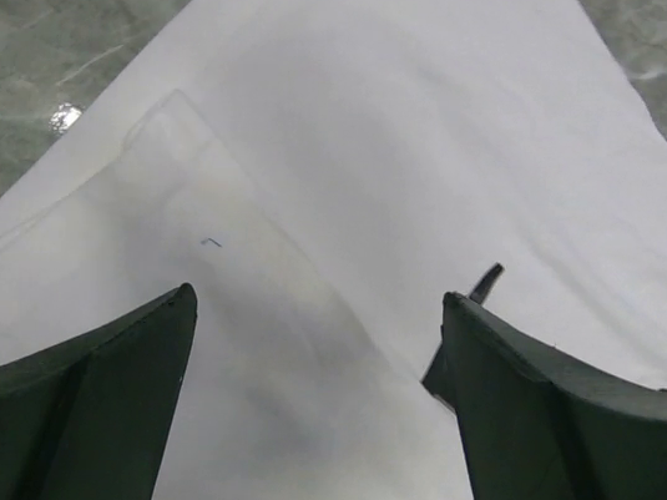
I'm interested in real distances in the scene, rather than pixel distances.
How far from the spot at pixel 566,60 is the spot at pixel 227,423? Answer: 275 millimetres
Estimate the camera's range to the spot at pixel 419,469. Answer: 262 millimetres
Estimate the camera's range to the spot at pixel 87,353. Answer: 93 millimetres
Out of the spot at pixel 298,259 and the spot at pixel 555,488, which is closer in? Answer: the spot at pixel 555,488
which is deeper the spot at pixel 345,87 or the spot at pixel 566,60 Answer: the spot at pixel 566,60
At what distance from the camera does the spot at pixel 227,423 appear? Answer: 220 millimetres
